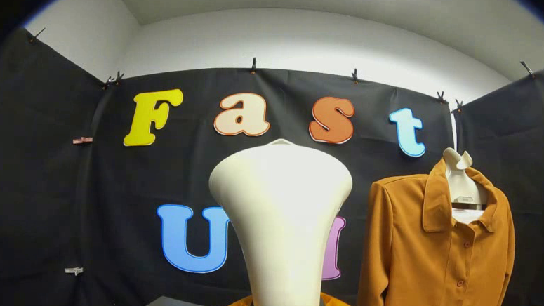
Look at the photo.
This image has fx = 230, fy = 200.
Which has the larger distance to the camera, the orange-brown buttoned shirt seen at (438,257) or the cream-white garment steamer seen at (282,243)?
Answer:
The orange-brown buttoned shirt lies farther out.
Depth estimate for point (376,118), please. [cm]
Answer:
I'd estimate 103.5 centimeters.
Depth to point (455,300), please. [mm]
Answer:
I'd estimate 262 millimeters.
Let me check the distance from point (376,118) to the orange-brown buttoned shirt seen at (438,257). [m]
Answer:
Straight line: 0.856 meters.
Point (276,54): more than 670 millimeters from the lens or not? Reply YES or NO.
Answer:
YES
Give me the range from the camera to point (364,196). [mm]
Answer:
I'd say 899 millimeters.
